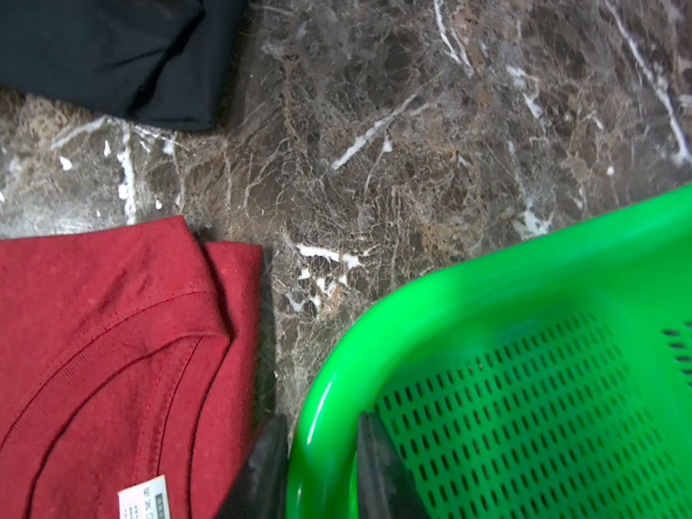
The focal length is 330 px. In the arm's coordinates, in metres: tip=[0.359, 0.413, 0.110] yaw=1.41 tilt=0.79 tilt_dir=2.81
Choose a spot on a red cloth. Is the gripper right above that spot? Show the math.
Red cloth: at (49, 364)
Spot straight below the gripper: (316, 418)
Gap right in the picture ≈ -0.112 m
Gap up in the picture ≈ 0.008 m
Picture right, in the arm's axes = (cos(yaw), sin(yaw)) = (cos(1.41), sin(1.41)) = (0.160, 0.987)
Picture up, in the arm's axes = (-sin(yaw), cos(yaw)) = (-0.987, 0.160)
Move = gap right × picture right + gap up × picture up = -0.112 × (0.160, 0.987) + 0.008 × (-0.987, 0.160) = (-0.026, -0.109) m
Target = tip + move = (0.359, 0.413) + (-0.026, -0.109) = (0.333, 0.304) m
Distance to move = √((-0.026)² + (-0.109)²) = 0.112 m
Lined up (within 0.02 m)? 0.112 ≥ 0.02, so no
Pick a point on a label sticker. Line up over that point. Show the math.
Label sticker: at (152, 499)
Spot straight below the gripper: (316, 418)
Gap right in the picture ≈ -0.059 m
Gap up in the picture ≈ -0.042 m
Picture right, in the arm's axes = (cos(yaw), sin(yaw)) = (cos(1.41), sin(1.41)) = (0.160, 0.987)
Picture up, in the arm's axes = (-sin(yaw), cos(yaw)) = (-0.987, 0.160)
Move = gap right × picture right + gap up × picture up = -0.059 × (0.160, 0.987) + (-0.042) × (-0.987, 0.160) = (0.032, -0.065) m
Target = tip + move = (0.359, 0.413) + (0.032, -0.065) = (0.391, 0.348) m
Distance to move = √(0.032² + (-0.065)²) = 0.072 m
Already lined up (within 0.02 m)? 0.072 ≥ 0.02, so no
